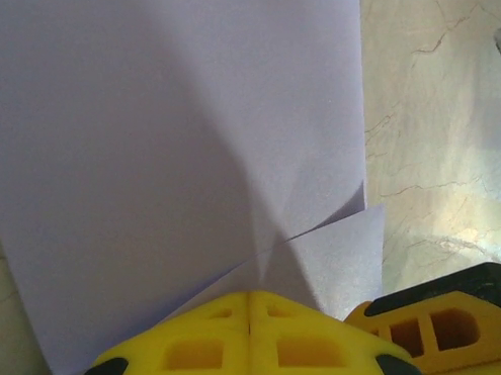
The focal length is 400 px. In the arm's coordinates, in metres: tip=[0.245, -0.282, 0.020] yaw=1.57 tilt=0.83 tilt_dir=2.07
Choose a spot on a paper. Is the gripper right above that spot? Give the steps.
Paper: pixel (153, 77)
Spot straight below the gripper: (239, 310)
Offset right in the picture ≈ -0.022 m
Offset up in the picture ≈ 0.053 m
Picture right, in the arm's axes = (cos(yaw), sin(yaw)) = (cos(1.57), sin(1.57)) = (0.001, 1.000)
Picture up, in the arm's axes = (-sin(yaw), cos(yaw)) = (-1.000, 0.001)
Move = offset right × picture right + offset up × picture up = -0.022 × (0.001, 1.000) + 0.053 × (-1.000, 0.001) = (-0.053, -0.022) m
New position = tip + move = (0.245, -0.282) + (-0.053, -0.022) = (0.192, -0.304) m
Length of the move = √((-0.053)² + (-0.022)²) = 0.057 m
Lined up (within 0.02 m)? 0.057 ≥ 0.02, so no
